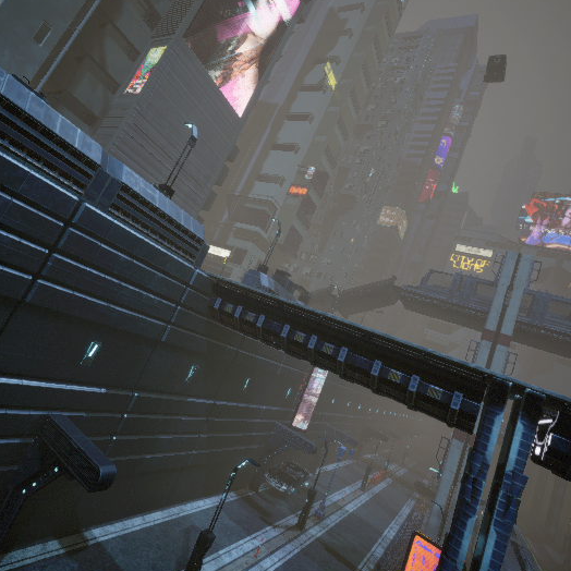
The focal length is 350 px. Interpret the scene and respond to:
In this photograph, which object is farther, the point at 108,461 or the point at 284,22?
the point at 284,22

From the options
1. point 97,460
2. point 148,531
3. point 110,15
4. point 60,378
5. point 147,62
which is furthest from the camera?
point 147,62

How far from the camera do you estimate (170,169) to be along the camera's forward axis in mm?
26178

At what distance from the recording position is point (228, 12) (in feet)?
132

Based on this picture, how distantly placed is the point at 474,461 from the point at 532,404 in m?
2.42

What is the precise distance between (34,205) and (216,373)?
12.8 metres

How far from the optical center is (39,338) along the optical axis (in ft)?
37.4

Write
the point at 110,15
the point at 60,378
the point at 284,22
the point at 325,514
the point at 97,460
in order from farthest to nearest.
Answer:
the point at 284,22
the point at 325,514
the point at 110,15
the point at 60,378
the point at 97,460

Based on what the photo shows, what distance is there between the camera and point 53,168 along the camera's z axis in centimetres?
1067

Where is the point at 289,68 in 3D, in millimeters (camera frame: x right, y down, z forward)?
(654, -39438, 60744)

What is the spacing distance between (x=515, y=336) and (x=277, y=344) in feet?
97.0

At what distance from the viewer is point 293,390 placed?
29.4 meters

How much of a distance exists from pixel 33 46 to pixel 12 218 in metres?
15.7

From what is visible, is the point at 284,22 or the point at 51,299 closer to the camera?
the point at 51,299

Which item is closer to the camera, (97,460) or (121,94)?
(97,460)

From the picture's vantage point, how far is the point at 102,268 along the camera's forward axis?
1234 centimetres

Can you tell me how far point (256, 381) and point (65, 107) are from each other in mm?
22437

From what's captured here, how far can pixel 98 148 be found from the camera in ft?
38.9

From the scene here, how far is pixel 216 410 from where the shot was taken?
2058cm

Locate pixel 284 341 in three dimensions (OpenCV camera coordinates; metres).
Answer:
(-0.04, 2.34, 15.02)

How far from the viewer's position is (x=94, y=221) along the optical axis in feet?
37.9

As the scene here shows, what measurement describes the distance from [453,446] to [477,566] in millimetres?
20933

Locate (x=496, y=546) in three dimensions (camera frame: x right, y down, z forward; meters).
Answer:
(5.77, 7.12, 10.25)
